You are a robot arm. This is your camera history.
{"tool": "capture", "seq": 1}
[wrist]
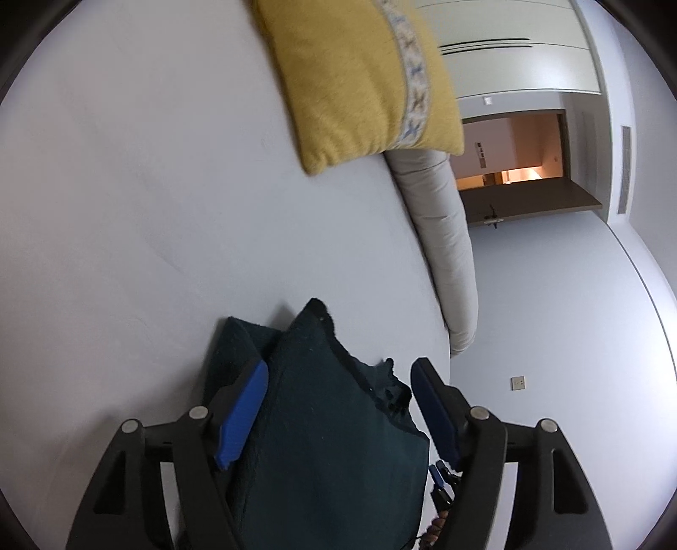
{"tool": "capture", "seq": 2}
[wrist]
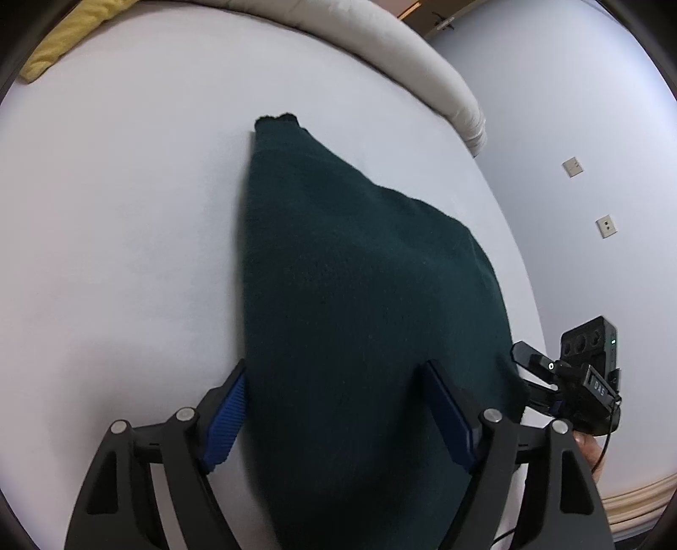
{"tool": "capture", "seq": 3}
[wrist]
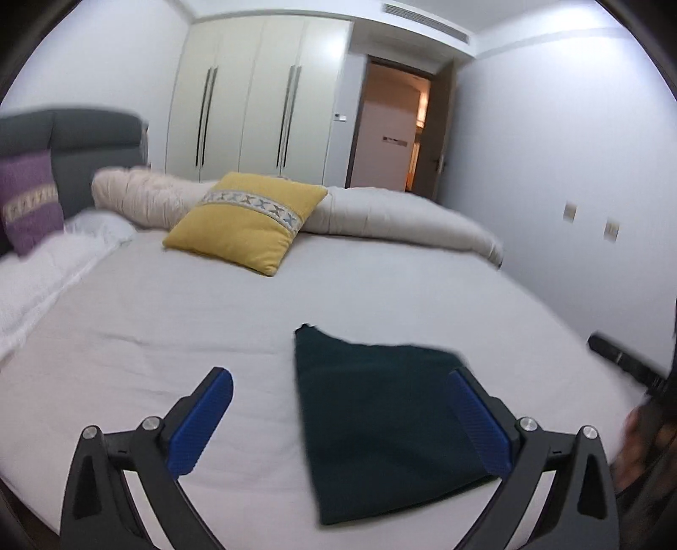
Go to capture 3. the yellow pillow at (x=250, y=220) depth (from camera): 61.6 cm
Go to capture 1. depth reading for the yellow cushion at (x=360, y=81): 20.4 cm
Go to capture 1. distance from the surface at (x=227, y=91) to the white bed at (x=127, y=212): 12.4 cm
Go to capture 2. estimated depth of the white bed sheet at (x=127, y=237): 8.5 cm
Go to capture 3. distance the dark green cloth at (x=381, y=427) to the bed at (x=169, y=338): 33.1 cm
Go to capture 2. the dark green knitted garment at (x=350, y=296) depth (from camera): 11.2 cm
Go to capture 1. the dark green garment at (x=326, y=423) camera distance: 17.2 cm
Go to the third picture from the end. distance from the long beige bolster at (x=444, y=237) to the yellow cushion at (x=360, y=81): 44.1 cm
